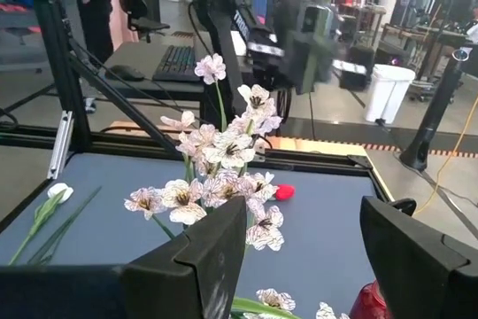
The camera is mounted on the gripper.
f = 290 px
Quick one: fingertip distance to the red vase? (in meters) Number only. 0.291
